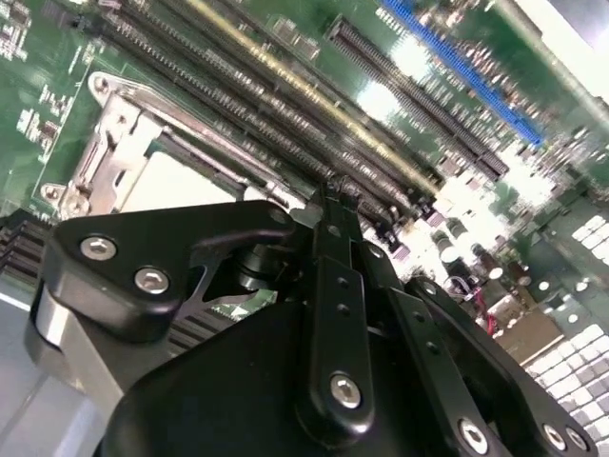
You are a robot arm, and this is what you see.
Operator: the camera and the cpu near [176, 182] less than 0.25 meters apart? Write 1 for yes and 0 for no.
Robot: 1
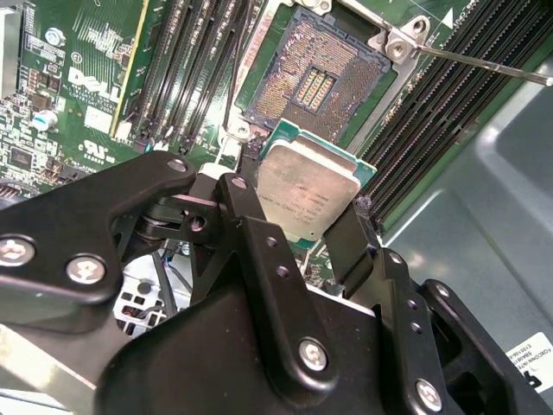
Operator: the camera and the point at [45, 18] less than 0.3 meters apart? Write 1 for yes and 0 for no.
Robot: 1
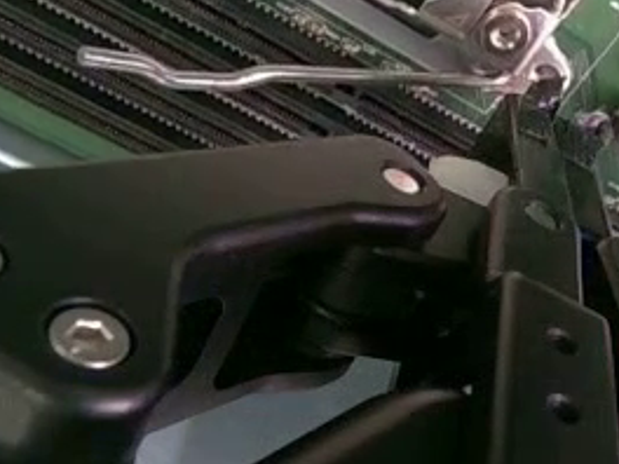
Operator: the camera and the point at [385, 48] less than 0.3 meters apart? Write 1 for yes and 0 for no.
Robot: 1
